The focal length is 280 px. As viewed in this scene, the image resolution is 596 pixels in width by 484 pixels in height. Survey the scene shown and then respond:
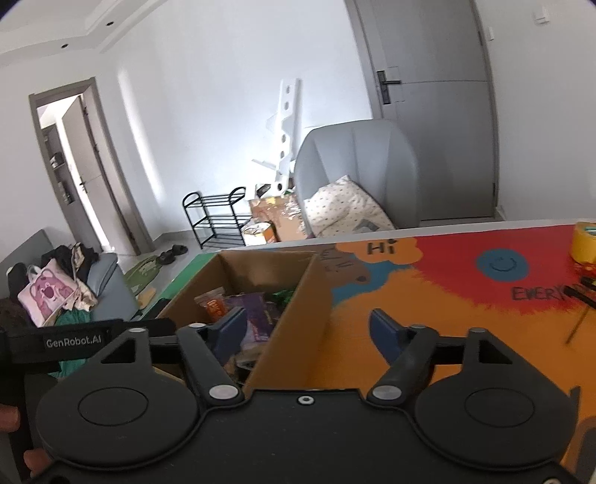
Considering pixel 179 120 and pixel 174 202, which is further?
pixel 174 202

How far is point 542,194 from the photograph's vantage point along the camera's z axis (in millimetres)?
982

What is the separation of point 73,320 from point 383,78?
2.39 meters

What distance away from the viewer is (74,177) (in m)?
2.58

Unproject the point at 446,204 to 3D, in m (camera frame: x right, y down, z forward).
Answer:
(1.030, -0.302, 1.847)

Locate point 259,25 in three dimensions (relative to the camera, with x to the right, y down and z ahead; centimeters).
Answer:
(-32.9, -157.1, 149.7)

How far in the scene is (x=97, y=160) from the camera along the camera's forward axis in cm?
219.1

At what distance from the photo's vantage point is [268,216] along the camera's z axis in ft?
6.30

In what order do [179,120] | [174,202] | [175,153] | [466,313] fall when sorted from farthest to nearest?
[174,202] > [175,153] > [179,120] > [466,313]

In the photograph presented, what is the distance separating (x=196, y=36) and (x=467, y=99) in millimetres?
2059

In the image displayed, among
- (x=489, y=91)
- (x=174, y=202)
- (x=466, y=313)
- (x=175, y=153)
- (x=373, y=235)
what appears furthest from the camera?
(x=174, y=202)

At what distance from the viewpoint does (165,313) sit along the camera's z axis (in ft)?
0.96

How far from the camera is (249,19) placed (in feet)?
4.88

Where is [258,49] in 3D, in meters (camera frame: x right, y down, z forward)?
(-0.340, -1.402, 1.603)

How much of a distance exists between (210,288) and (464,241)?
0.43 meters

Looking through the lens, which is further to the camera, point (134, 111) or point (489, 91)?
point (134, 111)

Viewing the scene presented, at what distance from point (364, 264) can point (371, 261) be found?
0.02 meters

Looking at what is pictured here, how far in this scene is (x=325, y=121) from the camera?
1.78 m

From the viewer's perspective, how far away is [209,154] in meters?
2.15

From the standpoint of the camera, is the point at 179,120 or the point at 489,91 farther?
the point at 179,120

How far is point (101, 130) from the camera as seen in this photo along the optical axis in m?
2.03

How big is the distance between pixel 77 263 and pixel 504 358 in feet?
6.50

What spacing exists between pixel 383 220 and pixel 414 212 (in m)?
0.12
